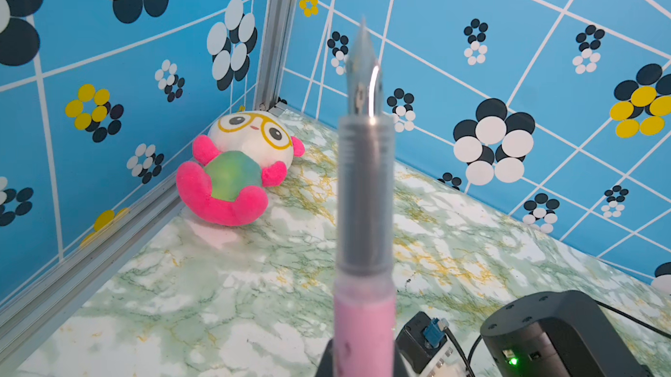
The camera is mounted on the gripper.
width of the plush toy at pixel (248, 149): 10.9 cm.
length estimate for the plush toy at pixel (248, 149): 17.5 cm.
